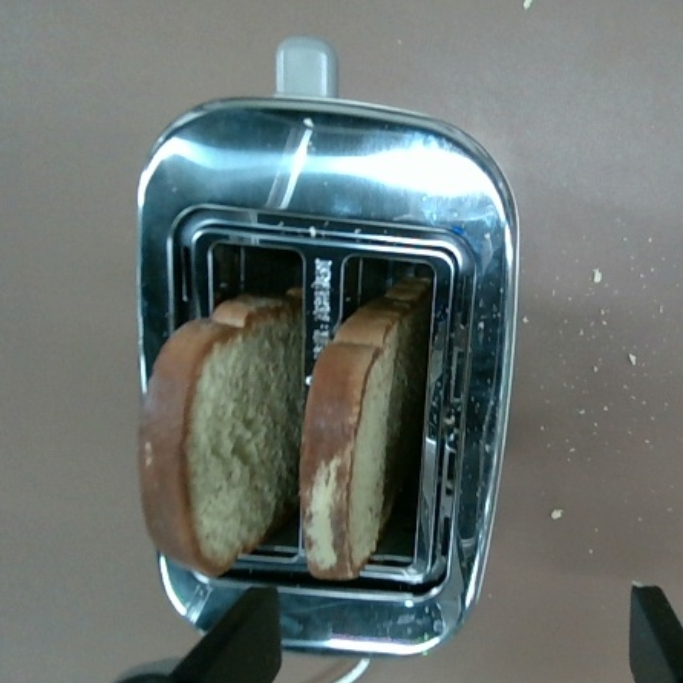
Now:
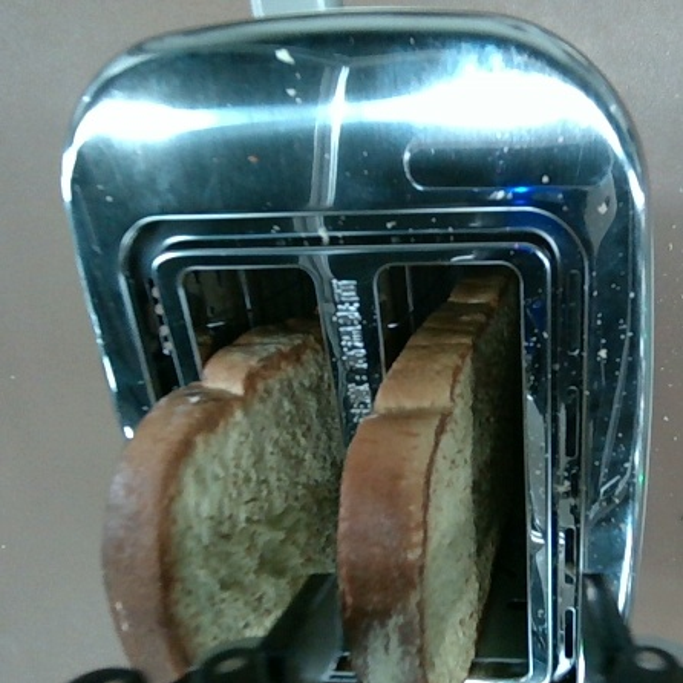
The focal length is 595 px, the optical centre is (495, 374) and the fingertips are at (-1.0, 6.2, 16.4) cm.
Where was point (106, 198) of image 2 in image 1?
[172, 189]
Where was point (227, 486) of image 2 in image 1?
[225, 384]
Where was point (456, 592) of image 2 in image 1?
[371, 483]
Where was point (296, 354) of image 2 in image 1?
[277, 312]
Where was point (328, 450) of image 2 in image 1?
[286, 388]
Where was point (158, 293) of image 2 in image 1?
[192, 255]
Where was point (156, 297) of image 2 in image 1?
[190, 259]
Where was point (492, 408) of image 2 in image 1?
[407, 374]
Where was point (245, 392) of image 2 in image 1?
[245, 326]
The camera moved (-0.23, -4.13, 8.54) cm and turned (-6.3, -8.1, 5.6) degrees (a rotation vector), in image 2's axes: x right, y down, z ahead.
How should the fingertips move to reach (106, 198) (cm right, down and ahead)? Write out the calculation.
Same point in image 1: (172, 189)
Lens distortion: small
Without the rotation = (172, 189) rotated by (6.3, 8.1, -5.6) degrees = (246, 158)
Parallax in x = 246 − 106 = 140 px
Pixels from centre = 246 − 495 = -249 px
Depth = (focal length × move right − pixels from centre × move ahead) / parallax = (595 × (-0.23) − (-249) × 8.54) / 140 = (-136.85 − (-2126.46)) / 140 = 1989.61 / 140 = 14.2 cm
Right of the camera = (x − centre x) × depth / focal length = (106 − 495) × 14.2 / 595 = -9.3 cm
Down from the camera = (y − centre y) × depth / focal length = (198 − 374) × 14.2 / 595 = -4.2 cm
From the fingertips = (right, down, depth) − fingertips = (-9.3, -4.2, 14.2) − (-1.0, 6.2, 16.4) = (-8.3, -10.4, -2.2) cm
Between the fingers? no
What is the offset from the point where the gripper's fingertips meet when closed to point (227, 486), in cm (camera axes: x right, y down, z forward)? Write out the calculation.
Same point in image 1: (225, 384)
Lens distortion: small
Without the rotation = (225, 384) rotated by (6.3, 8.1, -5.6) degrees = (319, 341)
Parallax in y = 341 − 486 = -145 px
Pixels from centre = 341 − 374 = -33 px
Depth = (focal length × move down − pixels from centre × move ahead) / parallax = (595 × (-4.13) − (-33) × 8.54) / (-145) = (-2457.35 − (-281.82)) / (-145) = -2175.53 / (-145) = 15.0 cm
Right of the camera = (x − centre x) × depth / focal length = (227 − 495) × 15.0 / 595 = -6.8 cm
Down from the camera = (y − centre y) × depth / focal length = (486 − 374) × 15.0 / 595 = 2.8 cm
From the fingertips = (right, down, depth) − fingertips = (-6.8, 2.8, 15.0) − (-1.0, 6.2, 16.4) = (-5.8, -3.4, -1.4) cm
Between the fingers? no
